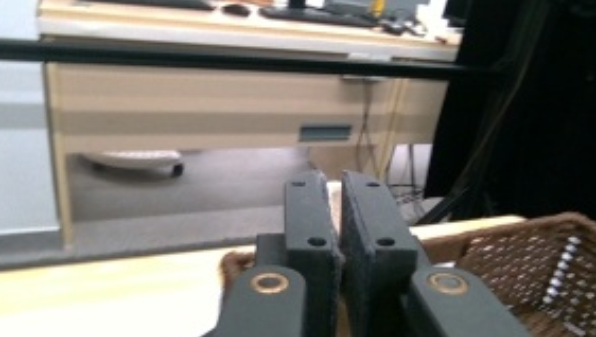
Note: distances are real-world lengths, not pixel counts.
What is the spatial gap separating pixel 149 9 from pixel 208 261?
1.145m

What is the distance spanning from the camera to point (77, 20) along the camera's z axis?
1.223 meters

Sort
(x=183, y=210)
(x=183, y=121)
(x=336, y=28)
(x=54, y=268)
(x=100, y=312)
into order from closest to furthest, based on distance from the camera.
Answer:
(x=100, y=312) → (x=54, y=268) → (x=183, y=121) → (x=336, y=28) → (x=183, y=210)

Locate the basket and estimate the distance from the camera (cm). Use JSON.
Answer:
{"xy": [577, 270], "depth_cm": 47.3}

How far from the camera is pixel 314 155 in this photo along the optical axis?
2387 millimetres

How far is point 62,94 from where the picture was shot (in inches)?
52.06

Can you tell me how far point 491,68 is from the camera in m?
1.538

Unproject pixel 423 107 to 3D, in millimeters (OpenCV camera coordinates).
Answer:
(497, -244, 1862)

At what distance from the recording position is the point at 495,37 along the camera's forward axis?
1.563 meters

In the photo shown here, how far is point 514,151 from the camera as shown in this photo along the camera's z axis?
1687 millimetres

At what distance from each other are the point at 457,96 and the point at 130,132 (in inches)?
45.28

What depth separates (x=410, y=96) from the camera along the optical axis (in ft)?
5.955

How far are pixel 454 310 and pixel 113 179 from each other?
2081 millimetres

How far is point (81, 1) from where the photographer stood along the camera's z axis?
1371mm

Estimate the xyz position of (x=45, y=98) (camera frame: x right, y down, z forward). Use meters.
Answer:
(-0.712, -0.197, 1.279)

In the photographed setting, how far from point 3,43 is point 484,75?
1.362m

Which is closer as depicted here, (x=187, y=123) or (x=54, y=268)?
(x=54, y=268)

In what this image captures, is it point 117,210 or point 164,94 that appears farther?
point 117,210
